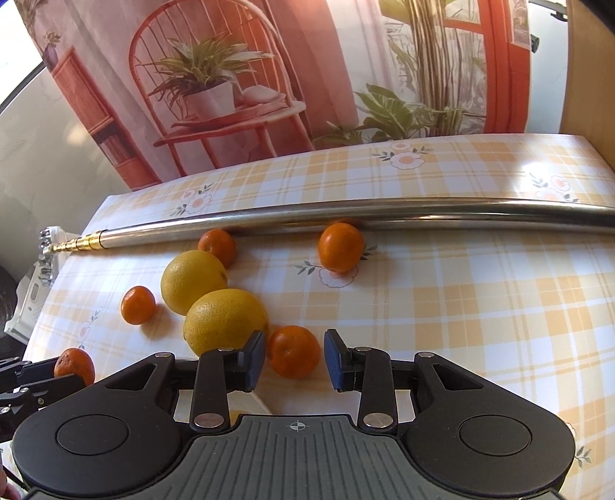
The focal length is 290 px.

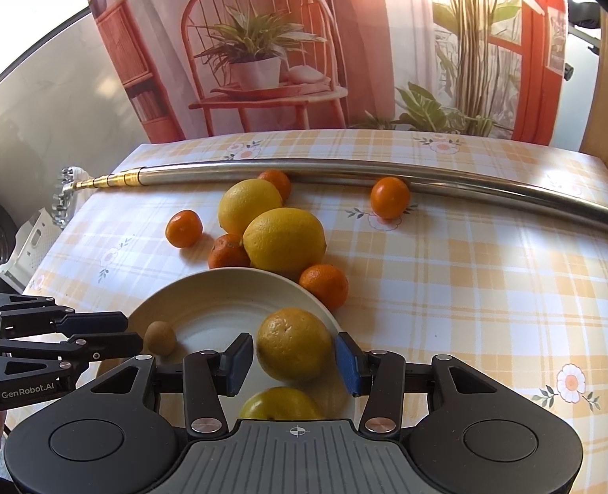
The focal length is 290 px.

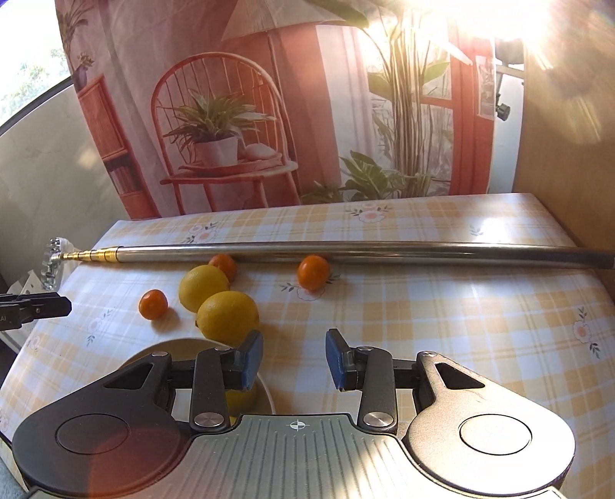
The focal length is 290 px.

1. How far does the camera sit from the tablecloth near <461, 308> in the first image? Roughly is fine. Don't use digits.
Seven inches
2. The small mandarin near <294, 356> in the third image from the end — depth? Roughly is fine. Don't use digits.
Seven inches
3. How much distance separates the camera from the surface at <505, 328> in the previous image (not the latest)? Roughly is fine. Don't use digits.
Seven inches
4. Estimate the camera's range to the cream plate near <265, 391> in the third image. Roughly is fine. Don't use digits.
Eight inches
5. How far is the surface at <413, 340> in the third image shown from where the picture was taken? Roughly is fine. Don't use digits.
Ten inches
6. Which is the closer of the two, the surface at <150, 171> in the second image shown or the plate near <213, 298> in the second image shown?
The plate near <213, 298> in the second image shown
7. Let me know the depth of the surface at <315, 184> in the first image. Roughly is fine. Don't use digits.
Twelve inches
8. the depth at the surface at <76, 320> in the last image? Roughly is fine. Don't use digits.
Fourteen inches
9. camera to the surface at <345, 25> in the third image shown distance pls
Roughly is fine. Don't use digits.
Seventeen inches
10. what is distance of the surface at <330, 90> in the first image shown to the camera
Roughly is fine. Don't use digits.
Twenty inches
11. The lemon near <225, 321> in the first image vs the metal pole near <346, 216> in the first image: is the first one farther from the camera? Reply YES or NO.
NO
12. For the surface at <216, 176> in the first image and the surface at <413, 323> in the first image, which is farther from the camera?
The surface at <216, 176> in the first image
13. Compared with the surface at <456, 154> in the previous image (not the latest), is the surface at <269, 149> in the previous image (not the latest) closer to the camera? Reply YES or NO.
NO
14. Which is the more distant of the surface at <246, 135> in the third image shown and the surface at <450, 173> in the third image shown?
The surface at <246, 135> in the third image shown
